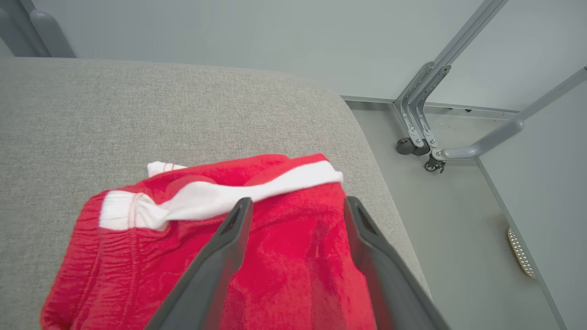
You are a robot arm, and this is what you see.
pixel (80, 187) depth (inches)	5.9
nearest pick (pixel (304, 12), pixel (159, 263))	pixel (159, 263)
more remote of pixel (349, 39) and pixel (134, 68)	pixel (349, 39)
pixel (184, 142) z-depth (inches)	7.6
